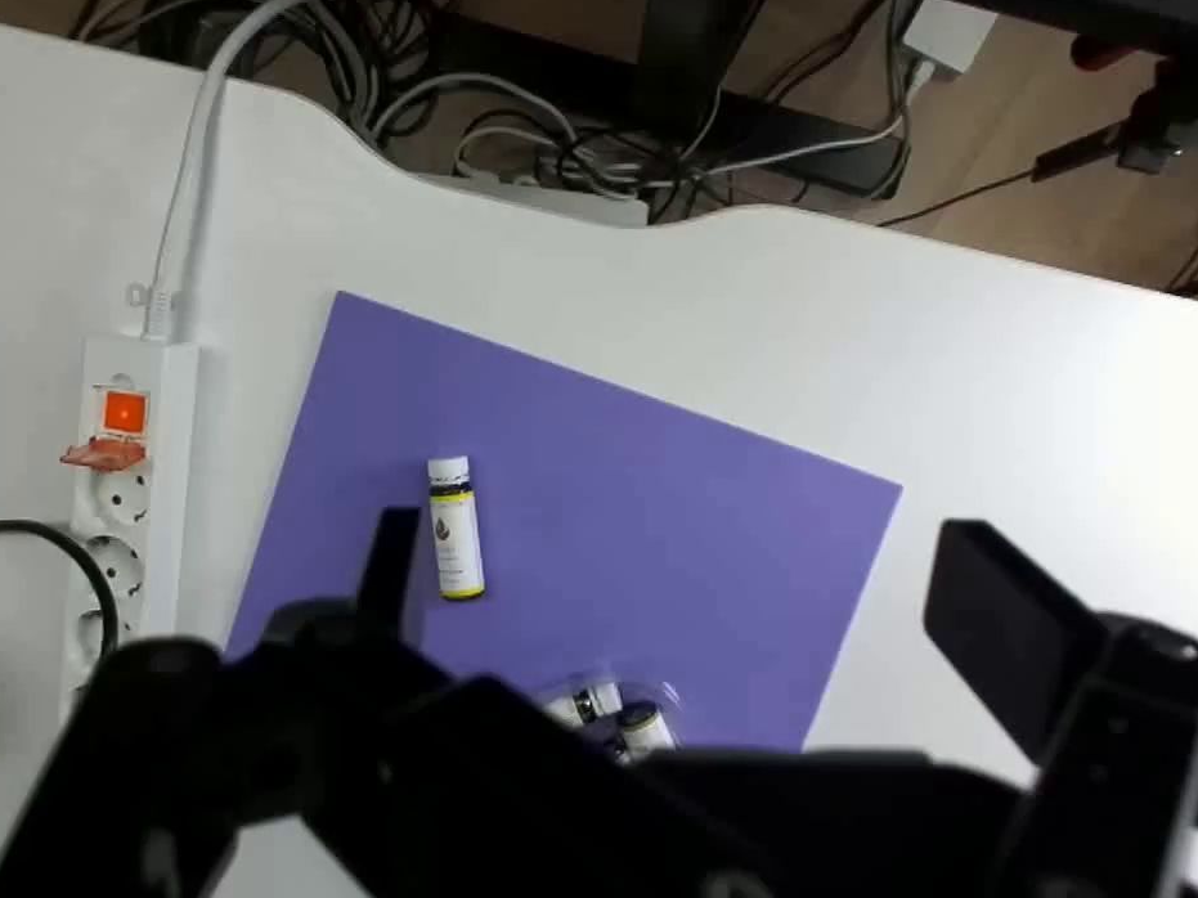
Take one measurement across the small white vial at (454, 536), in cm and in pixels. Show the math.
Physical size ≈ 7.7 cm
Opposite edges: (446, 459), (462, 599)
Size in pixels = √((462 − 446)² + (599 − 459)²) = 141 px
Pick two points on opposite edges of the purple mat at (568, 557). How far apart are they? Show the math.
Physical size ≈ 32.8 cm
Opposite edges: (282, 469), (842, 643)
Size in pixels = √((842 − 282)² + (643 − 469)²) = 586 px
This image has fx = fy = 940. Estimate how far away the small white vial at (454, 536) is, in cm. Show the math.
Distance = focal length × physical size / size in pixels = 940 × 7.7 / 141 = 51.3 cm
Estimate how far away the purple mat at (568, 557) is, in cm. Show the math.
Distance = focal length × physical size / size in pixels = 940 × 32.8 / 586 = 52.6 cm
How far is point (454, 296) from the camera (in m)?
0.519
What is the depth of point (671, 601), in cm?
52.8
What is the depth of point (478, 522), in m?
0.532
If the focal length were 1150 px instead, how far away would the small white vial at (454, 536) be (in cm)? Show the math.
Distance = focal length × physical size / size in pixels = 1150 × 7.7 / 141 = 62.8 cm
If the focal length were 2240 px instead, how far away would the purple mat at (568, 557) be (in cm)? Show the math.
Distance = focal length × physical size / size in pixels = 2240 × 32.8 / 586 = 125.4 cm
